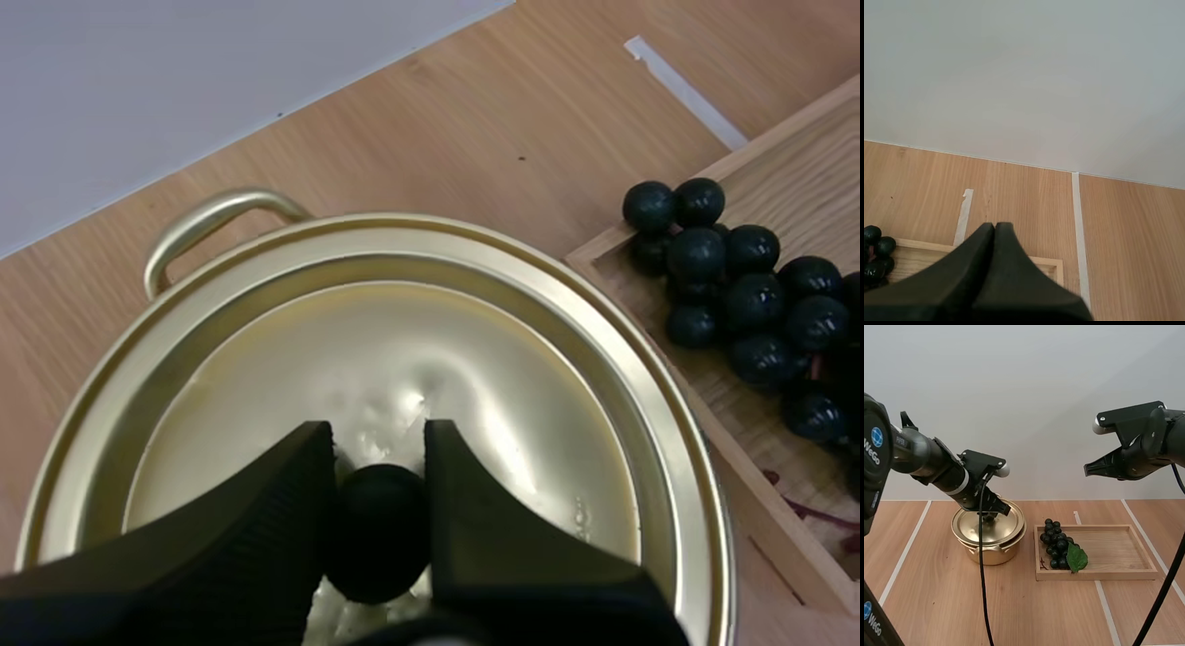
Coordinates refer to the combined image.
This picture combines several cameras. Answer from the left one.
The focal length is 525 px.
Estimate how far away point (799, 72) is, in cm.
28.6
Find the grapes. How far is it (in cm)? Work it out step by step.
Position in the image: (739, 317)
Endpoints: (749, 273), (758, 329)
Apparent span = √((758 − 749)² + (329 − 273)²) = 57 px
Physical span ≈ 2.1 cm
Depth = focal length × physical span / apparent span = 525 × 2.1 / 57 = 19.3 cm
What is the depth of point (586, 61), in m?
0.285
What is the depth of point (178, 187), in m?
0.254
